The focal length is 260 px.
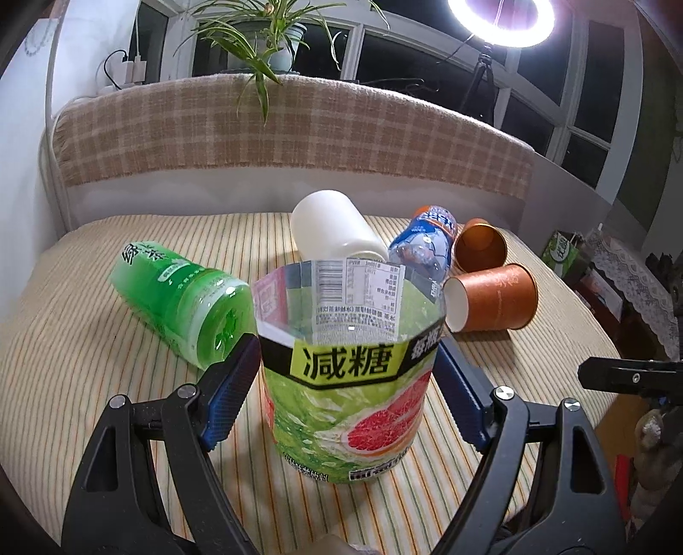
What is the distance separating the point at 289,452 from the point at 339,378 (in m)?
0.063

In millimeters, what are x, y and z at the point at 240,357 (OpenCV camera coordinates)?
(-40, 34, 93)

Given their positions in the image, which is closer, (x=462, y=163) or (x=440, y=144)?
(x=440, y=144)

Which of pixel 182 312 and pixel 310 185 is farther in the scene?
pixel 310 185

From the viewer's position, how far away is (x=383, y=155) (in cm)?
38.2

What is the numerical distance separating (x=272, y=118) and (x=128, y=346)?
1.044ft

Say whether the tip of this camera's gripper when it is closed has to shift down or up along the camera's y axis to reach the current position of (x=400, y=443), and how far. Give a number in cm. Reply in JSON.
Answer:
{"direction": "down", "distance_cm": 4.2}

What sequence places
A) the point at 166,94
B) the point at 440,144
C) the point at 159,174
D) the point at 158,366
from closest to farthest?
the point at 158,366 < the point at 166,94 < the point at 159,174 < the point at 440,144

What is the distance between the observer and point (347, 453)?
8.8 centimetres

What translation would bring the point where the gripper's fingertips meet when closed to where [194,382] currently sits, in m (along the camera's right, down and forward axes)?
(-0.105, 0.045, 0.022)

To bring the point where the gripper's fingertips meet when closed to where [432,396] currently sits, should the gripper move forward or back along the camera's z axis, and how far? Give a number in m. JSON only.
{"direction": "forward", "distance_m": 0.049}

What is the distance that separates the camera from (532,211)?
558 millimetres

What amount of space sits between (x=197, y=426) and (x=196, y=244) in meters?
0.265

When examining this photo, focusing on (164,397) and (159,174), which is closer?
(164,397)

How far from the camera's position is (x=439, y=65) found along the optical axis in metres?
0.932

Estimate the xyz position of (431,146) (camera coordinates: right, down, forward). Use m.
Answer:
(0.148, -0.208, 0.389)

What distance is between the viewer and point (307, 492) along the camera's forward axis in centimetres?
11.2

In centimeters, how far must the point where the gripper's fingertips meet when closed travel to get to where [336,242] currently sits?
9.6

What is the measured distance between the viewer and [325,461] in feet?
0.300

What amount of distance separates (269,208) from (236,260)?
0.509 feet

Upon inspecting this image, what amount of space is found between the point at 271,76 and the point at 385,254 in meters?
0.221

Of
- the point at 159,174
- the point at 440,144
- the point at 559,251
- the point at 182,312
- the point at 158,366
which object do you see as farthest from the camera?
the point at 559,251

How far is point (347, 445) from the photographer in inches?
3.40

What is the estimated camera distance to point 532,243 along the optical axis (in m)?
0.652

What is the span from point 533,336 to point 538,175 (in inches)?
18.37

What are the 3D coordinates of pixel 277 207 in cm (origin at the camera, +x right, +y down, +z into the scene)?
(-10.4, -9.9, 39.7)

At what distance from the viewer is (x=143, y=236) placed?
26.8 cm
